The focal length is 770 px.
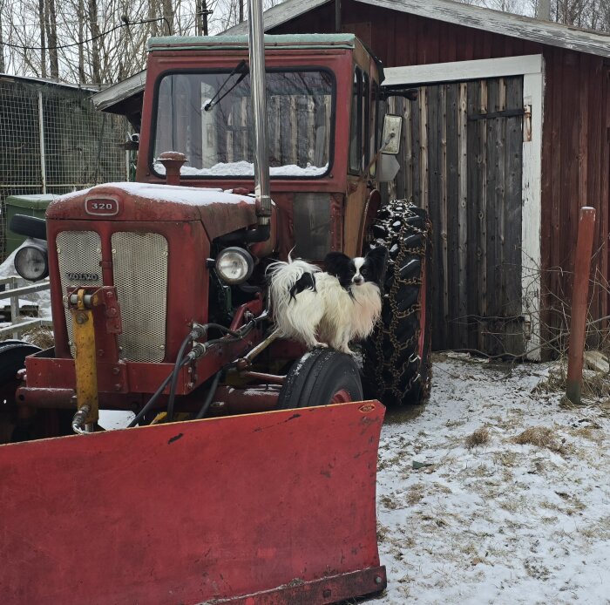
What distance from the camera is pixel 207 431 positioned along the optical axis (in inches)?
103

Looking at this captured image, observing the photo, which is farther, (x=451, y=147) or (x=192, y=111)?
(x=451, y=147)

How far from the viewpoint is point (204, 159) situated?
171 inches

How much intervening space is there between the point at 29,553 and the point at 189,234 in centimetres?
129

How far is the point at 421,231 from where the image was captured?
520 cm

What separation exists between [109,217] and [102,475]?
1.05 m

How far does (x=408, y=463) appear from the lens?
4371 mm

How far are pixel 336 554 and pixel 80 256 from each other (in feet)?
5.03

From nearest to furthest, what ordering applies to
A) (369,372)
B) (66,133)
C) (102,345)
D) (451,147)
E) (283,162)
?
(102,345), (283,162), (369,372), (451,147), (66,133)

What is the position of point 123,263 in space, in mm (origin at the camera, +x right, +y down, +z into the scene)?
(-720, -154, 3051)

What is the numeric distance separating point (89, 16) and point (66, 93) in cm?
668

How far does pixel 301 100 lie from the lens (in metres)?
4.27

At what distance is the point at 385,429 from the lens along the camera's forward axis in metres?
5.03

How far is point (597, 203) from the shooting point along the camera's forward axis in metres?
6.62

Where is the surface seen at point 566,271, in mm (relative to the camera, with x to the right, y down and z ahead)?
(2227, -263, 6551)

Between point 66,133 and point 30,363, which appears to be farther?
point 66,133

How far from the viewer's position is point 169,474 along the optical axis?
8.46 feet

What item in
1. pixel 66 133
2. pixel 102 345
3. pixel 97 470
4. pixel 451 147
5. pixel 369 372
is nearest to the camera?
pixel 97 470

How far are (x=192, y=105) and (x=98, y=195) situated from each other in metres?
1.51

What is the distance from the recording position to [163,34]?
18.1 m

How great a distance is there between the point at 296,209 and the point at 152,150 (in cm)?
91

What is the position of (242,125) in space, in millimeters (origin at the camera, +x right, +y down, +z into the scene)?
(-346, -986, 4281)

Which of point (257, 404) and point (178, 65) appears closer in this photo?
point (257, 404)
